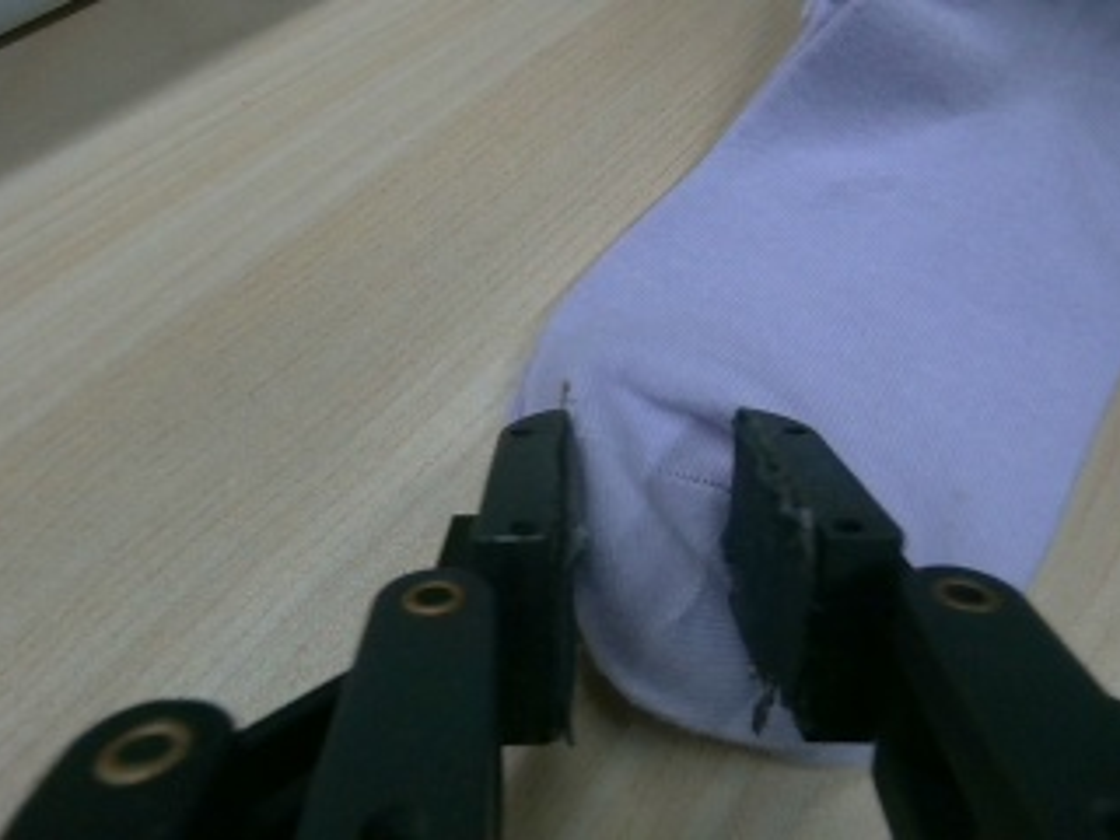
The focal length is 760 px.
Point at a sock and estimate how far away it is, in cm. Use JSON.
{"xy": [887, 278], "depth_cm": 12.6}
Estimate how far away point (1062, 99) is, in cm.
16.4
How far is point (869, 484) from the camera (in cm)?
10.0
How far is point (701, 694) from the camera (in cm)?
8.8
